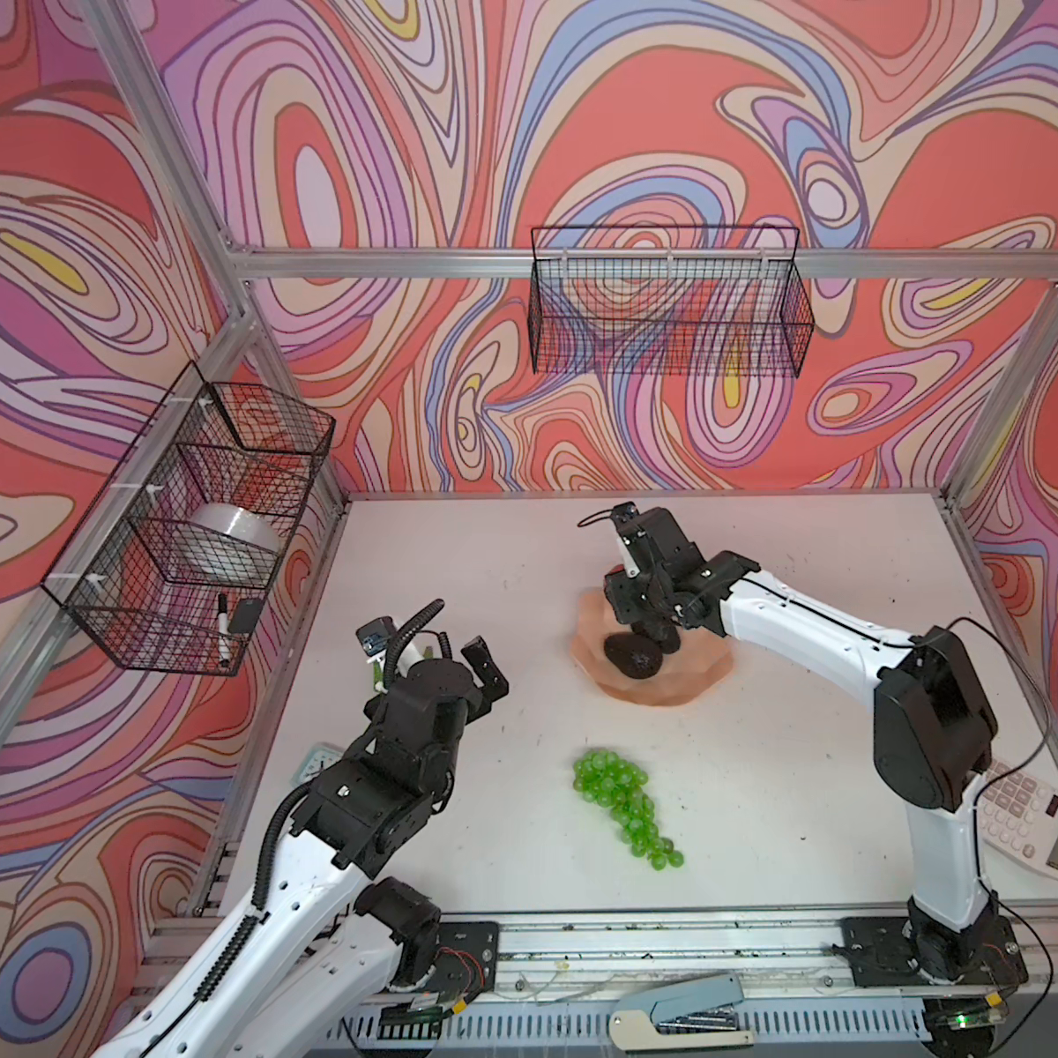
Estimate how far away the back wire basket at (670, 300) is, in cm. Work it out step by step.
Physical size ≈ 23.3 cm
Edge pixels: (670, 225), (670, 374)
Size in the image = 374 − 225 = 149 px
Focal length ≈ 650 px
Depth = focal length × physical size ÷ size in the image = 650 × 23.3 ÷ 149 = 101.6 cm
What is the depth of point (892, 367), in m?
1.077
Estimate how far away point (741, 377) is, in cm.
111.0
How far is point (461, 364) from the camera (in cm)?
106.8
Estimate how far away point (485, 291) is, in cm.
98.0
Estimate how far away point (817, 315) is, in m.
1.013
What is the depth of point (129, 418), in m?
0.738
